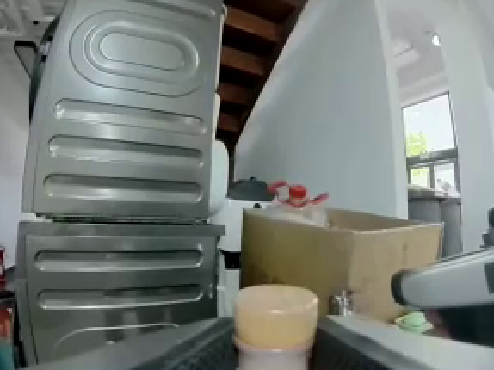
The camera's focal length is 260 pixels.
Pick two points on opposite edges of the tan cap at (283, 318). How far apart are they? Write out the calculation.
Actual size ≈ 3.1 cm
Edges: (234, 318), (317, 318)
Size in pixels = 317 - 234 = 83 px
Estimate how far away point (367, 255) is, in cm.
62.2
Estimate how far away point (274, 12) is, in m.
1.56
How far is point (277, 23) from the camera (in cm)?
166.8
